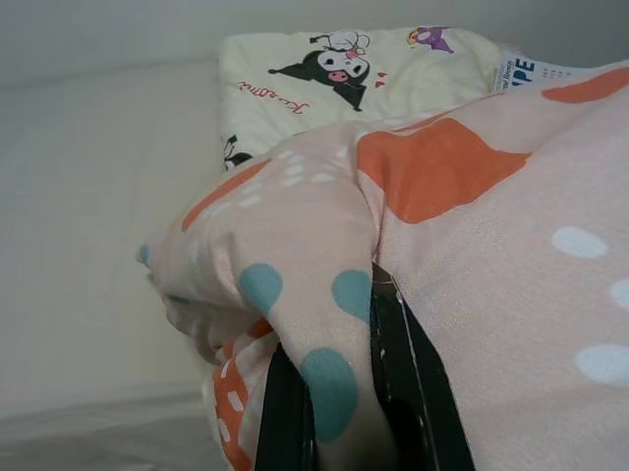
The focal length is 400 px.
(1) What is the depth value of point 534,164? Report lengths in cm.
Solution: 12.2 centimeters
(2) What is the depth value of point 539,277? Report lengths in cm.
Solution: 9.6 centimeters
(3) Taking depth into account, what's the distance between point 368,360 and point 539,277? Report lengths in cm.
Solution: 5.2 centimeters
(4) Compute the depth of point 557,118 in camera coordinates. Report lengths in cm.
Solution: 13.6 centimeters
(5) Give the 3D distance separating point 435,116 and point 534,164. Report lengths in cm.
Solution: 5.1 centimeters
(6) Measure point 557,118 to point 120,368, straight line. Report lengths in cm.
Solution: 48.8 centimeters
(7) What distance separates point 287,407 from the camera? Report lengths in cm.
Solution: 6.7 centimeters
